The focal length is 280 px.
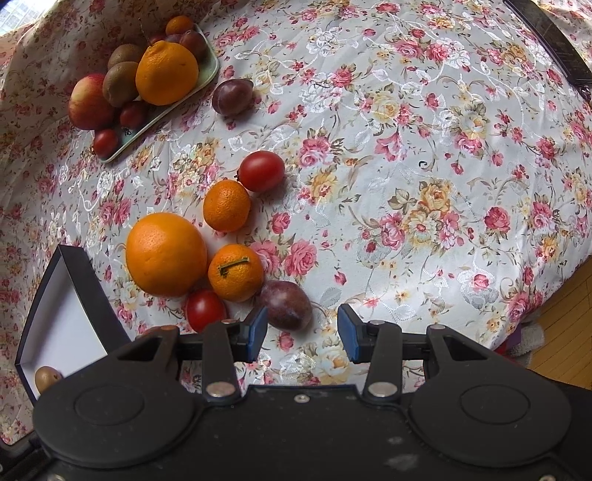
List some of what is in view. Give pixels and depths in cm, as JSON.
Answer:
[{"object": "green tray", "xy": [207, 74], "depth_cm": 24.2}]

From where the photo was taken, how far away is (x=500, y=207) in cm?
18.7

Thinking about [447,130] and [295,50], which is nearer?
[447,130]

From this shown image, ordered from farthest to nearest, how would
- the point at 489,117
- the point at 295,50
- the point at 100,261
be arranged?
1. the point at 100,261
2. the point at 295,50
3. the point at 489,117

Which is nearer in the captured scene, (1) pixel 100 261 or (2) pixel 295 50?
(2) pixel 295 50

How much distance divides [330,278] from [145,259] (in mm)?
137

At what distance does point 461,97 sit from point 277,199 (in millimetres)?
197

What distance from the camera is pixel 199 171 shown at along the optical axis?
237 mm

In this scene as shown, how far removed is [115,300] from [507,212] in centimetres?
39.0

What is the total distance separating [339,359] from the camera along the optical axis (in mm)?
184

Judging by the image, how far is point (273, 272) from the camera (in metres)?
0.216

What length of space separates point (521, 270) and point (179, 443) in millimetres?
240

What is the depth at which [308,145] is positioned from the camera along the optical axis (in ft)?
0.723

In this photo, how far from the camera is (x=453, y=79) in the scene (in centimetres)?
20.2

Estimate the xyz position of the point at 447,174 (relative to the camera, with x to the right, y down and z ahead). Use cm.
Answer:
(11.7, -5.6, 19.8)

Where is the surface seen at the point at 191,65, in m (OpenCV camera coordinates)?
(-0.111, -0.174, 0.214)

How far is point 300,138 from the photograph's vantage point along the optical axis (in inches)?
8.75

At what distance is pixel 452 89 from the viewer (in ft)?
0.661
